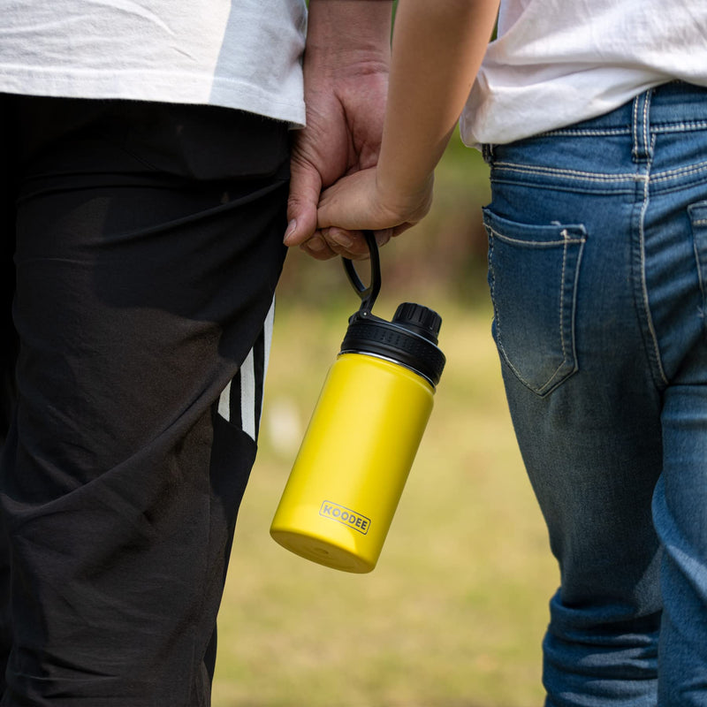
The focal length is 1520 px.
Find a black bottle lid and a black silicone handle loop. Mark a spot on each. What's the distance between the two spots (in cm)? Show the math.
Black bottle lid: pixel (394, 333), depth ~ 107.0 cm
Black silicone handle loop: pixel (375, 275), depth ~ 110.2 cm
Offset across the image ~ 4.5 cm
Depth offset = 110.2 - 107.0 = 3.2 cm
Total distance = sqrt(offset across the image**2 + depth offset**2) = sqrt(4.5**2 + 3.2**2) = 5.5 cm
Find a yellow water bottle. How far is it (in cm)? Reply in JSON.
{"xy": [361, 434], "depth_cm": 104.2}
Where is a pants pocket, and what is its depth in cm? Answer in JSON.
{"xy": [535, 298], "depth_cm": 94.4}
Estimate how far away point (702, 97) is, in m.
0.894
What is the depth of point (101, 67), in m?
0.971
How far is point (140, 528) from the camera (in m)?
0.999
